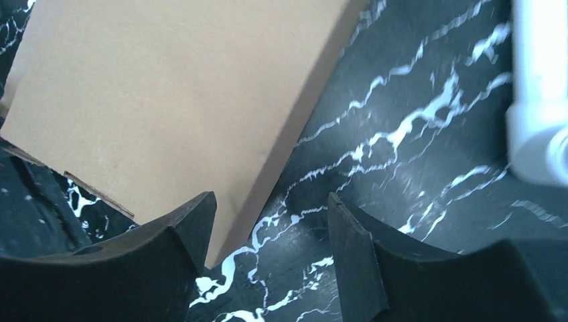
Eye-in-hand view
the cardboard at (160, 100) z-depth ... 178 millimeters
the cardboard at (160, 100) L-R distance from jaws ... 68 millimeters left
